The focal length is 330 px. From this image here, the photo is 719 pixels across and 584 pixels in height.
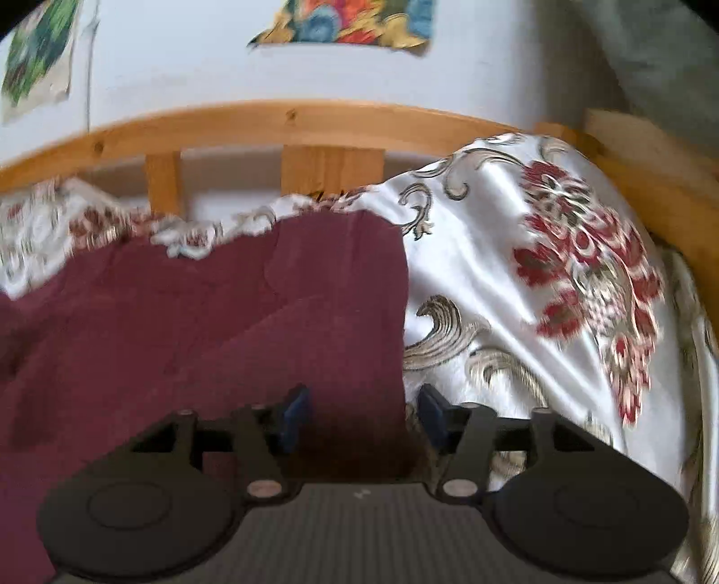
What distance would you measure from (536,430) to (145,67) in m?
0.583

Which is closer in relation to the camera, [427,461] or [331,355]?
[427,461]

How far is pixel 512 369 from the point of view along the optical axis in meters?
0.158

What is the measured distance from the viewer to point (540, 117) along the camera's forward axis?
14.50 inches

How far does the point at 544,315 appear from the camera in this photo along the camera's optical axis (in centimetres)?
16.3

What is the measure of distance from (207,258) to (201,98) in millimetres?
265

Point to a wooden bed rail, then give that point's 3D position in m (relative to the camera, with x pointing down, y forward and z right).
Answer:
(287, 123), at (-0.212, 0.323, -0.085)

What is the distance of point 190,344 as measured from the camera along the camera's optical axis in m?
0.194

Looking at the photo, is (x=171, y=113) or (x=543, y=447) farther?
(x=171, y=113)

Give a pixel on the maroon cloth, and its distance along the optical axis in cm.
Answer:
[202, 314], 21.3 cm

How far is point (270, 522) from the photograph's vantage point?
0.150 ft

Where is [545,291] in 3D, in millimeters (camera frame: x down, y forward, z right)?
(-12, 167, 102)

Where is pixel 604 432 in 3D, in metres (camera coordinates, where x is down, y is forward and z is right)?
(0.058, 0.123, 0.117)

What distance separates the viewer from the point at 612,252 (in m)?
0.182

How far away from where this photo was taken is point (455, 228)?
224mm

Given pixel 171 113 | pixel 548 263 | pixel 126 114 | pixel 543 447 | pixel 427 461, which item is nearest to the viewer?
pixel 543 447

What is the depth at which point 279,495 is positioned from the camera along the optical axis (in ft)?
0.177

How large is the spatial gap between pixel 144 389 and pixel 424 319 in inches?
7.12

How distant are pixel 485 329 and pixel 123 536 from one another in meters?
0.178
